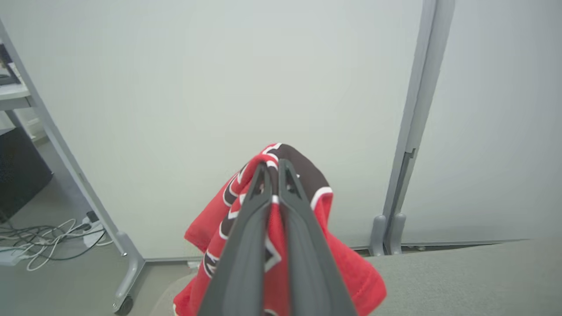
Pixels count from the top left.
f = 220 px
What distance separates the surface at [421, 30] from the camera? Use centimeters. About 47.0 centimeters from the camera.
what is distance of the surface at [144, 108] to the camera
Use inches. The surface at [144, 108] sits about 22.2 inches away.
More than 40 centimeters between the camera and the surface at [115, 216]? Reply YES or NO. YES.
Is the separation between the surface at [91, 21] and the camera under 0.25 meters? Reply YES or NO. NO.
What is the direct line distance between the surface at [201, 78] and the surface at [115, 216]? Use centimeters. Roughly 64.3 centimeters in a straight line.
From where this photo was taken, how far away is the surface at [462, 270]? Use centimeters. About 43.1 centimeters from the camera.
